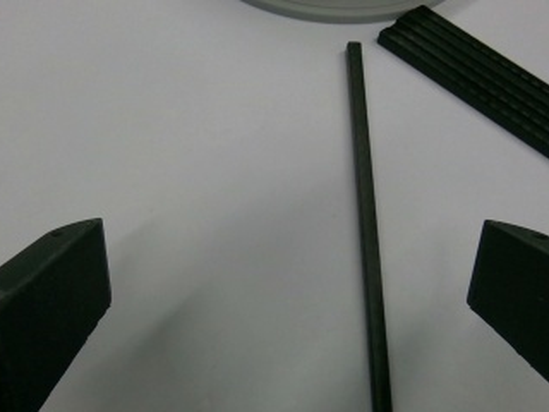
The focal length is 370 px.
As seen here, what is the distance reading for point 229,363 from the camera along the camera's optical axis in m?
0.109

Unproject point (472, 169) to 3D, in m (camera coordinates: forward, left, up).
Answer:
(0.142, -0.074, 0.014)

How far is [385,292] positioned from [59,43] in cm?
17.7

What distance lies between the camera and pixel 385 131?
14.9 cm

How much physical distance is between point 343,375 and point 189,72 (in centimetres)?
13.2

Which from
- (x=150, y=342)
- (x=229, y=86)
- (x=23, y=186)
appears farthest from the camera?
(x=229, y=86)

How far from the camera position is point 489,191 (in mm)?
138

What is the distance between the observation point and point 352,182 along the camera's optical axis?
5.42 inches

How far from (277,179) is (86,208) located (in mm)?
69

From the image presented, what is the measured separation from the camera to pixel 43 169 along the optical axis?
0.136 m

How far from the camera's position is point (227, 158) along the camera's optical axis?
140mm

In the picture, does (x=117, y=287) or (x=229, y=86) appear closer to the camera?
(x=117, y=287)

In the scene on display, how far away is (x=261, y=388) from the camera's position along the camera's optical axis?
0.348ft

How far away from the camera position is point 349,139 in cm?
14.6

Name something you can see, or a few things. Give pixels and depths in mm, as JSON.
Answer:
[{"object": "thin black stick", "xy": [368, 258], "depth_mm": 123}, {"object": "strip", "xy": [510, 98], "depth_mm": 154}, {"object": "white table", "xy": [105, 110], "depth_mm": 150}]

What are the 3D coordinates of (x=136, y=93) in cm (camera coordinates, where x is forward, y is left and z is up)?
(15.4, 5.8, 4.8)

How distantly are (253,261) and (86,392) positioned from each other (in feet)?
0.202

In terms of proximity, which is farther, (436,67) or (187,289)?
(436,67)
